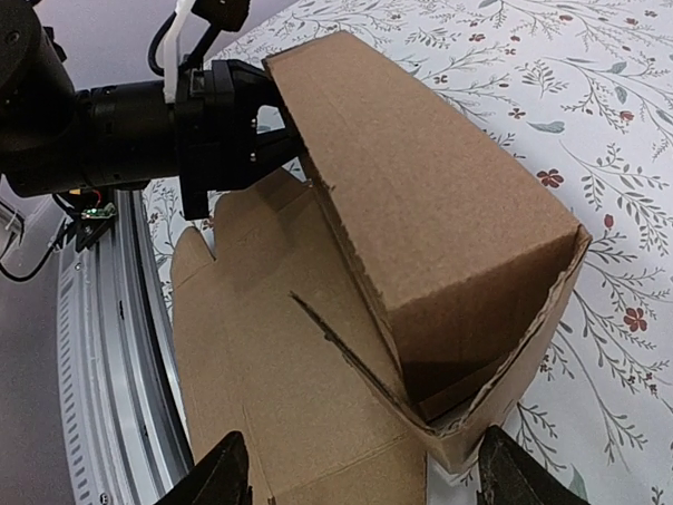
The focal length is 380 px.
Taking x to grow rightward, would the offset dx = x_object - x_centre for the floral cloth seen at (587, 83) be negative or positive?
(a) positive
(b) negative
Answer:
(a) positive
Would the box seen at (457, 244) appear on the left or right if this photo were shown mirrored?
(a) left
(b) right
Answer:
(a) left
